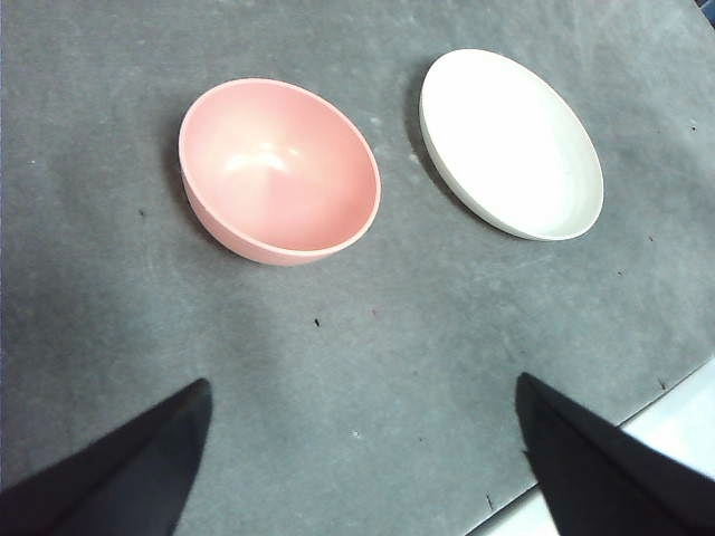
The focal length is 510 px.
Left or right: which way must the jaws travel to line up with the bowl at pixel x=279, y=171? left
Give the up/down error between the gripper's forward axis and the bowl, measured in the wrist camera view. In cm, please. 1.2 cm up
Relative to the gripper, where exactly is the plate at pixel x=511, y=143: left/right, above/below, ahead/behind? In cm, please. 13.8 cm right, then 1.3 cm up, then 39.2 cm forward
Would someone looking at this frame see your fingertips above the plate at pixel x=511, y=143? no
